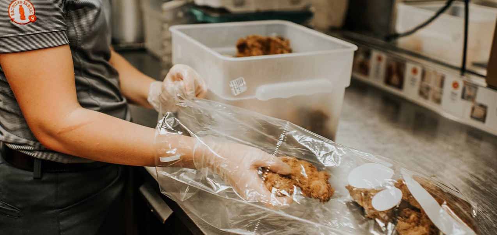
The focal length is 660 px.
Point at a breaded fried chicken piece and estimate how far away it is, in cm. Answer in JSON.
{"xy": [440, 199], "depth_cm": 90.8}
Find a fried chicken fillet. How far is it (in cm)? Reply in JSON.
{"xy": [300, 180], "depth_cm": 96.4}
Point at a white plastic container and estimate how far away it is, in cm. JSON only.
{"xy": [272, 75], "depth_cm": 115.8}
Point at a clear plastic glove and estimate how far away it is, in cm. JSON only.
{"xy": [242, 169], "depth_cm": 96.7}
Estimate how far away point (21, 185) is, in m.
1.085
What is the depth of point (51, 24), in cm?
95.0
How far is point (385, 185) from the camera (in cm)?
93.3
